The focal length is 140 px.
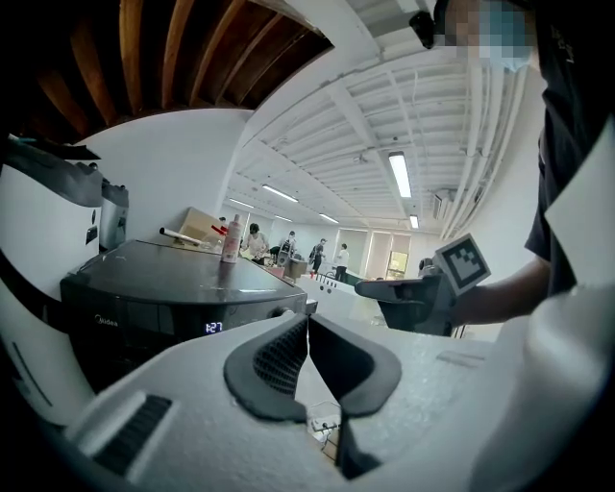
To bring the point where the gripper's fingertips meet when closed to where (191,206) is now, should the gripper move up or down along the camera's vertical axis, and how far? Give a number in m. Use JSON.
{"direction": "up", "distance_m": 0.446}

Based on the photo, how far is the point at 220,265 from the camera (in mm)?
505

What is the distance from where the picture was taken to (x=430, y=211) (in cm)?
320.5

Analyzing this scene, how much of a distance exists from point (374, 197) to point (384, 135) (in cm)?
202.9

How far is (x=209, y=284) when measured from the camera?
0.306 meters

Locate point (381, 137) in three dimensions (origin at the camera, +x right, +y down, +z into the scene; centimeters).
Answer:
(97.9, -145.0, 160.5)

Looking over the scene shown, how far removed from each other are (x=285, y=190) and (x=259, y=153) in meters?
1.878

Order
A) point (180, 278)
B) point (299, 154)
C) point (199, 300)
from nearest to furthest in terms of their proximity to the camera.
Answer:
point (199, 300), point (180, 278), point (299, 154)

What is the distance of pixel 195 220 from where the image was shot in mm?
1192

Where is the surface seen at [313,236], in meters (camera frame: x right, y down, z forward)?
(0.154, -0.241, 4.837)

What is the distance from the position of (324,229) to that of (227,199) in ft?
11.540

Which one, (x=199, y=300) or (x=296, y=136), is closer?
(x=199, y=300)

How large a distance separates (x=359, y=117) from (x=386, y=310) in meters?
1.934

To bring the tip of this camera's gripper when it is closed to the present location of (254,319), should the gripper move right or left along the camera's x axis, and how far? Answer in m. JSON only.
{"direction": "left", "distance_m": 0.135}

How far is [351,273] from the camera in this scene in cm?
441.5

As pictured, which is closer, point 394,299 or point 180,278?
point 394,299

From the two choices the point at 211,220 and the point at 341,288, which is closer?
the point at 211,220

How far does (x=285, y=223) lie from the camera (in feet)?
17.268

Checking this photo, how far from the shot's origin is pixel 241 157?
270.4cm

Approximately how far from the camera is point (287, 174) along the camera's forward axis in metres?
3.214

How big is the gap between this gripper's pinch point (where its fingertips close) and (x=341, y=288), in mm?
3071

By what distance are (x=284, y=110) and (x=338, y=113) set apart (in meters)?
0.655

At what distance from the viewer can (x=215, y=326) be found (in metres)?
0.237

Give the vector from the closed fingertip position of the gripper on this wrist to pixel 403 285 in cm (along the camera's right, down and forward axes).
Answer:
(11.2, 0.0, 5.3)

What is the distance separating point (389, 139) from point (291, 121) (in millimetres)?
1367

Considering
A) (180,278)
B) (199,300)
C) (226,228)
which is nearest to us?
(199,300)

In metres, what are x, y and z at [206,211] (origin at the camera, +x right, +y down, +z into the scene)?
(-1.123, -0.351, 1.374)
